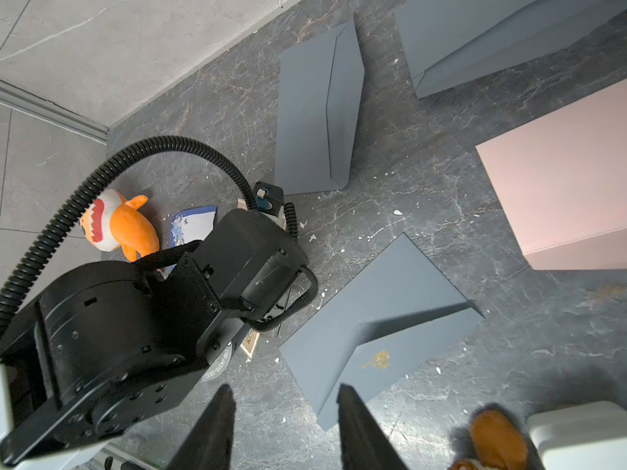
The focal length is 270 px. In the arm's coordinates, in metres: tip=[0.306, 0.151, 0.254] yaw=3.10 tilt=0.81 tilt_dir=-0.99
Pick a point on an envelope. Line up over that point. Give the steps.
Envelope: pixel (323, 71)
Going straight down, the gripper lands at: (406, 325)
Error right in the image ≈ -0.087 m
Error up in the image ≈ 0.321 m
Image right, in the arm's axes = (cos(yaw), sin(yaw)) = (cos(3.10), sin(3.10)) = (-0.999, 0.042)
Image up, in the arm's axes = (-sin(yaw), cos(yaw)) = (-0.042, -0.999)
Move = error right * image right + error up * image up = -0.087 * (-0.999, 0.042) + 0.321 * (-0.042, -0.999) = (0.073, -0.324) m
Goal = tip + move = (0.306, 0.151) + (0.073, -0.324) = (0.379, -0.173) m
Length of the move = sqrt(0.073^2 + (-0.324)^2) = 0.332 m
Lined up to begin with (within 0.02 m)? 0.332 >= 0.02, so no
